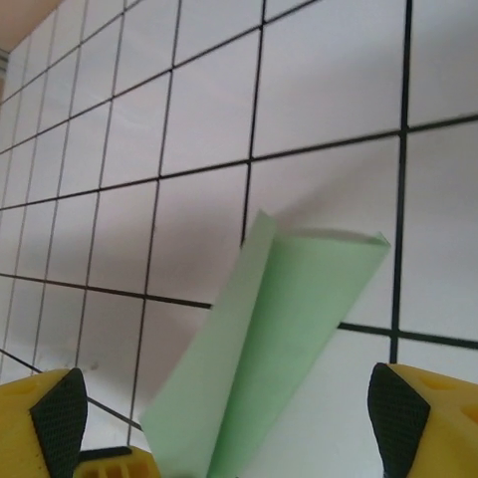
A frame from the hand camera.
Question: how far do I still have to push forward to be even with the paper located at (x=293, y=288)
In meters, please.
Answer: 0.125

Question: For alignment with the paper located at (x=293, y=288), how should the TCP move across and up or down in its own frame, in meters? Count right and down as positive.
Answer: (0.041, 0.053)

